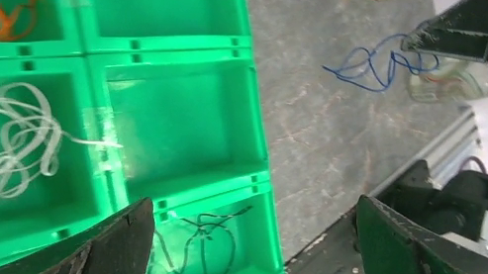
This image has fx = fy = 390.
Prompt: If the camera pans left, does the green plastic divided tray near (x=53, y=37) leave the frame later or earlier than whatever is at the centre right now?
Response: later

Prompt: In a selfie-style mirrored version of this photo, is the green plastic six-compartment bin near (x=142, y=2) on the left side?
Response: no

